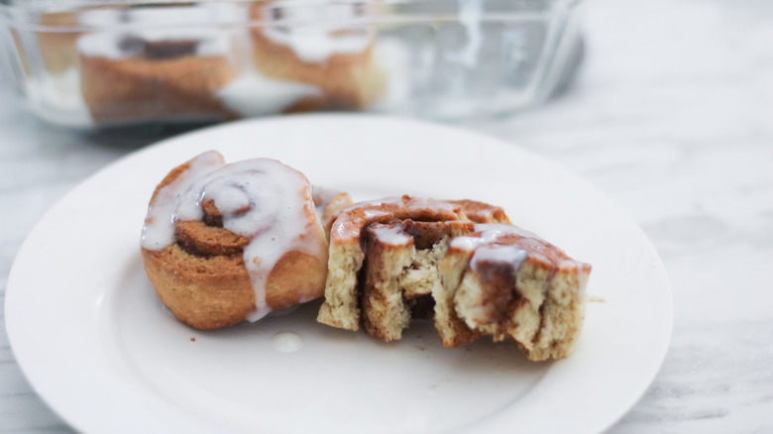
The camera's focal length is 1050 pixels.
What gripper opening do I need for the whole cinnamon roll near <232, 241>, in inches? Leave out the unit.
2.6
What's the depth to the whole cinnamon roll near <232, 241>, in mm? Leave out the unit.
379
